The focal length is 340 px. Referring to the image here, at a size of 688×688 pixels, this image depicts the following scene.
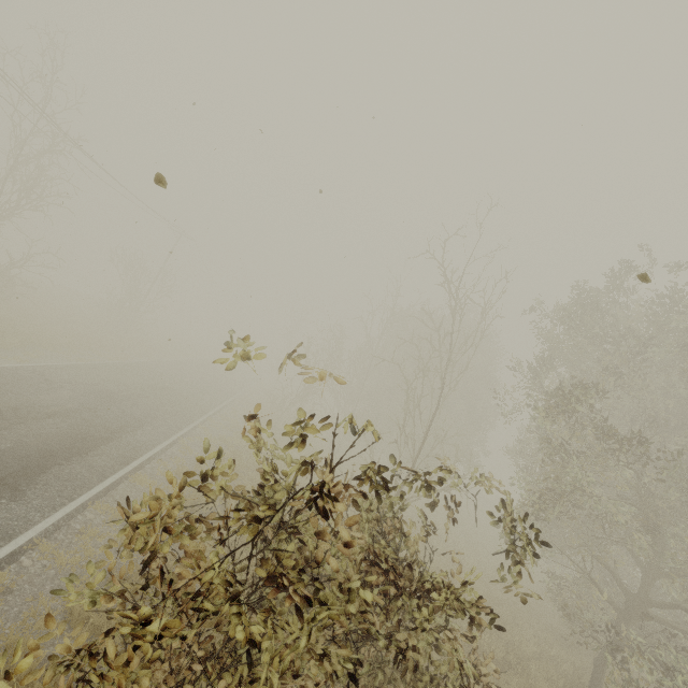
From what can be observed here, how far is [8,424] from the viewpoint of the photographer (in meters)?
10.2

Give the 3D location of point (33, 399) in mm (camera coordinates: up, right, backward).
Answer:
(-1995, -11178, -12398)

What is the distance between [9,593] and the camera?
600 centimetres

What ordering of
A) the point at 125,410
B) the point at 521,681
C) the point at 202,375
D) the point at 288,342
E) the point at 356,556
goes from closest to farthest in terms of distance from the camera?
the point at 356,556
the point at 521,681
the point at 125,410
the point at 202,375
the point at 288,342

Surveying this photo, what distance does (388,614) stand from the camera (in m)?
3.97

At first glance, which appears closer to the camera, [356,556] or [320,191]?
[356,556]

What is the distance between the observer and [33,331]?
19.3m

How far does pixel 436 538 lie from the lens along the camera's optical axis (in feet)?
62.9

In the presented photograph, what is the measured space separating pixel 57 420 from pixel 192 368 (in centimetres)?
2249

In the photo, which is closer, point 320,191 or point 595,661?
point 320,191

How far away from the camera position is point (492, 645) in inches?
434

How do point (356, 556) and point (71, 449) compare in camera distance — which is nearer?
point (356, 556)

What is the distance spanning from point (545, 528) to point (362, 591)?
57.8ft

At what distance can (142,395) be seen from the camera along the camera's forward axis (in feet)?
61.1

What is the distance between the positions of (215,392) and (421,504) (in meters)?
18.4

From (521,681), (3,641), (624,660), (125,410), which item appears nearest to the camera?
(3,641)

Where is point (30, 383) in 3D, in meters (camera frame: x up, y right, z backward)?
(-1.55, -12.37, -13.58)

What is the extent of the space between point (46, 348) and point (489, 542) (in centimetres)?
3028

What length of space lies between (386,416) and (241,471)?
15.5 meters

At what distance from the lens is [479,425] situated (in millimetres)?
27156

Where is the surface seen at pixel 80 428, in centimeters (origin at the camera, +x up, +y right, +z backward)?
(-295, -923, -1203)
